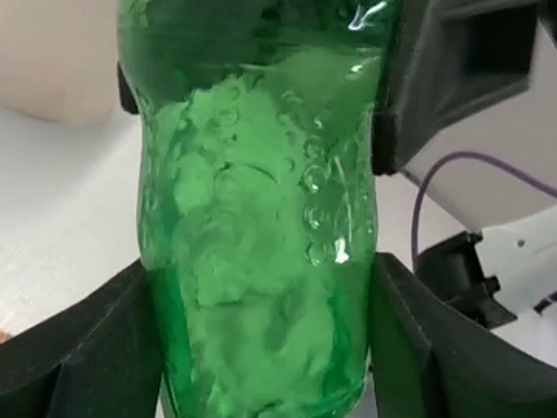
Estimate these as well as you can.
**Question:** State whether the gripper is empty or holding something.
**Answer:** Holding something

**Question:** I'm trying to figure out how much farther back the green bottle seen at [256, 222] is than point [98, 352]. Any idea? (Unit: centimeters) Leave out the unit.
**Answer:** 2.8

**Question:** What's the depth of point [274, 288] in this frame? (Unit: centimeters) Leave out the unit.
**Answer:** 11.8

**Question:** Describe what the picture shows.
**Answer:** A black gripper holds a shiny, translucent green container with bubbles inside above a pale surface, with a purple cable and white and black equipment to the right.

